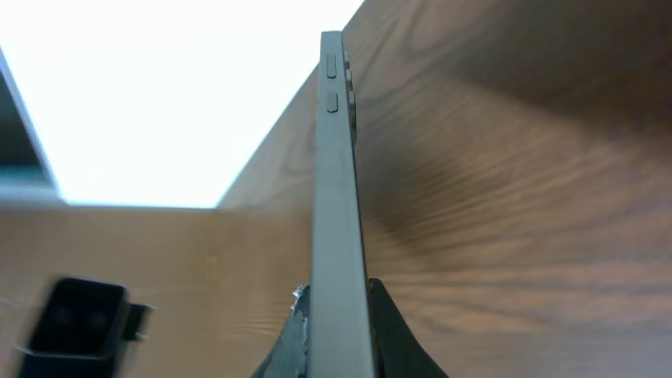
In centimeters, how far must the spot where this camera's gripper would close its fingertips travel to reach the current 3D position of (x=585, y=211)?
16.6

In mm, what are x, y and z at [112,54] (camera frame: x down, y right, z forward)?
(-172, -285, 436)

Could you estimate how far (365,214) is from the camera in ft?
1.158

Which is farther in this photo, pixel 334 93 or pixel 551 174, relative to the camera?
pixel 551 174

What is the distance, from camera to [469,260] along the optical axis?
245 mm

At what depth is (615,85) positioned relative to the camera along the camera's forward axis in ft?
0.580

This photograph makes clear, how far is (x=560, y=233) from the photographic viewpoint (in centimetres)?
19.4

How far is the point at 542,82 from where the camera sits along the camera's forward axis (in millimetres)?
209

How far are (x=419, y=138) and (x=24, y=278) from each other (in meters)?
0.908

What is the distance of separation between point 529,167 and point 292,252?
35.5 cm

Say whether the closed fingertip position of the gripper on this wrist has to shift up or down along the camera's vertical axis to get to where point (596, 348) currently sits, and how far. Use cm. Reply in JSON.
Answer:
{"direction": "down", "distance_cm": 4.9}

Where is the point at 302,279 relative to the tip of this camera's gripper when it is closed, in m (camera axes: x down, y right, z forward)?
(0.090, -0.040, 0.366)

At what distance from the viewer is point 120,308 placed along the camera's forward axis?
0.673ft

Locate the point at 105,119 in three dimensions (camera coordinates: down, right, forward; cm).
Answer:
(-11.2, -37.2, 55.3)

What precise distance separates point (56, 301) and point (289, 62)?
1.220ft

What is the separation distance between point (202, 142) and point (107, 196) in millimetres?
375

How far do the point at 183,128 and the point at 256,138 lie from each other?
0.413 ft

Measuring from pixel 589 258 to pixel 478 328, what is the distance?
8.7 cm

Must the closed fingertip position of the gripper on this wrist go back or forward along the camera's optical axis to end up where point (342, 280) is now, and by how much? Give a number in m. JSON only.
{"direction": "back", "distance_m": 0.021}

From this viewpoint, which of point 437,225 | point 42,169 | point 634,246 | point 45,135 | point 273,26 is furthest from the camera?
point 42,169

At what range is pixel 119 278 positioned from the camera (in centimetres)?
82.2

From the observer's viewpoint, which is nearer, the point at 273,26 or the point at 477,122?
the point at 477,122

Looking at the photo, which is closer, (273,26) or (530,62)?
(530,62)

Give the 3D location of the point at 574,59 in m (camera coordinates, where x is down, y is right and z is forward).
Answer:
(-0.074, 0.140, 0.194)

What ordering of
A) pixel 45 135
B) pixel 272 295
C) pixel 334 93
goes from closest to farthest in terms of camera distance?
pixel 334 93 → pixel 272 295 → pixel 45 135

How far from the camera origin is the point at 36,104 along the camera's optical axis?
0.518 m

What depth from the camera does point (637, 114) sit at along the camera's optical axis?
0.168m
